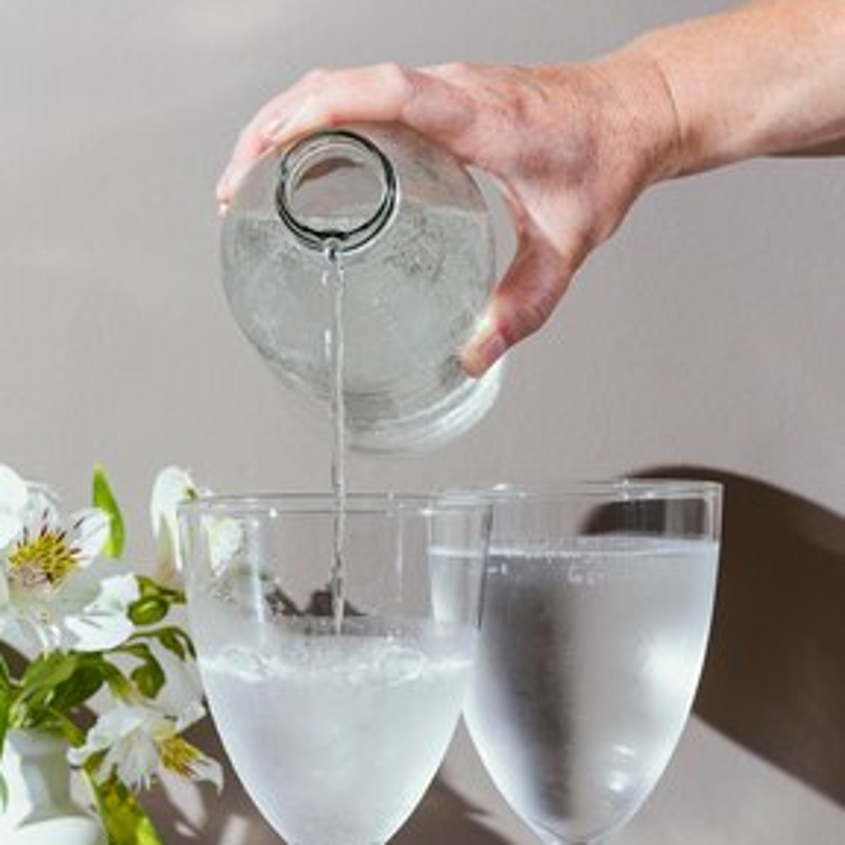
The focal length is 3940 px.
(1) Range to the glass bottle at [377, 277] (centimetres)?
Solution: 117.2
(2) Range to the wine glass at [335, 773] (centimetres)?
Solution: 103.5
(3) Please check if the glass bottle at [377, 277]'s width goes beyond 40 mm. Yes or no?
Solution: yes
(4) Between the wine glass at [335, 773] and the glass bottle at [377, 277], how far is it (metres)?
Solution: 0.197
